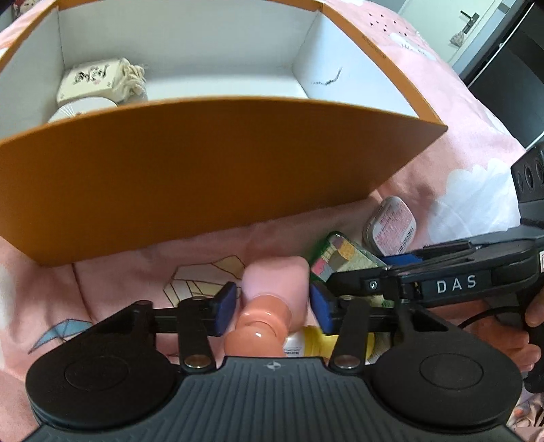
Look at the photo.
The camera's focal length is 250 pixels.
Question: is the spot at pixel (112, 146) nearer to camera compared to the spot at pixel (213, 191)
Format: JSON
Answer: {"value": true}

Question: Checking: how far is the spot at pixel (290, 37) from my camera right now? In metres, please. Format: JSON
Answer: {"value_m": 0.251}

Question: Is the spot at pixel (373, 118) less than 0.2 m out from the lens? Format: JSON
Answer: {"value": true}

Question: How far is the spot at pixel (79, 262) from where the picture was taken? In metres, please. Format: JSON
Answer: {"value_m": 0.137}

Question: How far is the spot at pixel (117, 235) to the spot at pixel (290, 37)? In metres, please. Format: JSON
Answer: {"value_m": 0.295}

